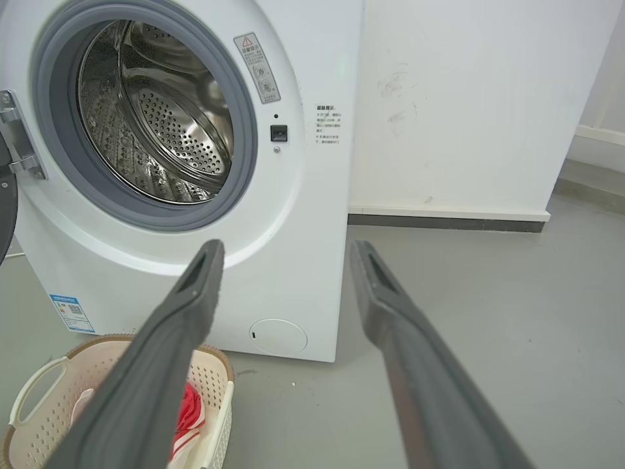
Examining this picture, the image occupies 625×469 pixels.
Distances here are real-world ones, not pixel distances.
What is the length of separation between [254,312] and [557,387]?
0.62 meters

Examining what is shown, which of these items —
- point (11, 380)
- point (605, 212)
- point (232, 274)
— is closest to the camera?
point (232, 274)

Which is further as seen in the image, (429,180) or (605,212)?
(605,212)

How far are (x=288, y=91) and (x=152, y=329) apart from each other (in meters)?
0.38

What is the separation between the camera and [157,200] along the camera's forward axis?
583mm

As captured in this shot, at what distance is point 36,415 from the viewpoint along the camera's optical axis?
43.8cm

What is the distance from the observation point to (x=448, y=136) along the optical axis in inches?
39.00

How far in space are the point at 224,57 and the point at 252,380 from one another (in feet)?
1.92

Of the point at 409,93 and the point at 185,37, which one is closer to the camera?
the point at 185,37

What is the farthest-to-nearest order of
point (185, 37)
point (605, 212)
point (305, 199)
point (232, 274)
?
point (605, 212)
point (232, 274)
point (305, 199)
point (185, 37)

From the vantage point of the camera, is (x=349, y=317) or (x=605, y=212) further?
(x=605, y=212)

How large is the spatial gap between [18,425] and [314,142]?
22.71 inches

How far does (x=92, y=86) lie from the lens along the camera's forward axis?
0.65 m

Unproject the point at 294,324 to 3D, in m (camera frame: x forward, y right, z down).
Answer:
(0.608, -0.036, 0.170)

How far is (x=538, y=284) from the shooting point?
924 millimetres

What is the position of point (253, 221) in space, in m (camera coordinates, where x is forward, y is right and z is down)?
(0.509, -0.096, -0.021)

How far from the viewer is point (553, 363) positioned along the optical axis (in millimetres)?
714

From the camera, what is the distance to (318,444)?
56.0cm

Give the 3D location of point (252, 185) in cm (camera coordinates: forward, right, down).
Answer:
(47.7, -9.1, -7.4)

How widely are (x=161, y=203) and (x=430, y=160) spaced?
31.81 inches

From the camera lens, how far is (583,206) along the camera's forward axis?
1298 mm

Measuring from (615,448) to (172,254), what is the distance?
0.84 meters

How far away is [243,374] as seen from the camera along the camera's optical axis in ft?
2.18
